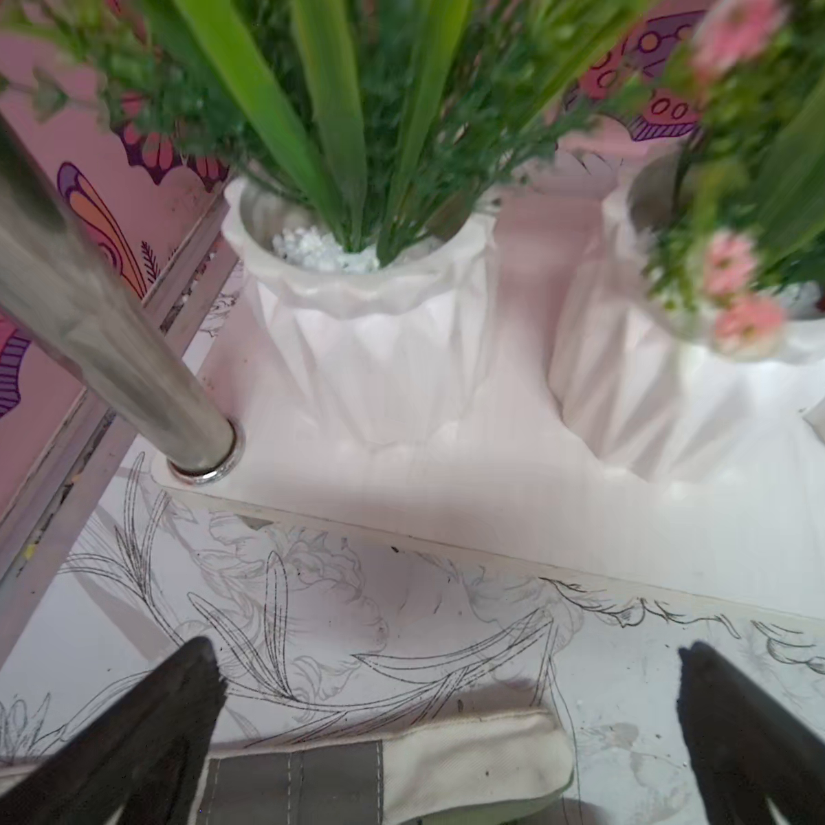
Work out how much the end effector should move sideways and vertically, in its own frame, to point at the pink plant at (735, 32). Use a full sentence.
The alignment correction needed for the pink plant at (735, 32) in gripper coordinates is 4.5 centimetres right and 10.4 centimetres up.
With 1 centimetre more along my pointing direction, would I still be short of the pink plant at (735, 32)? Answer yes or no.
Yes.
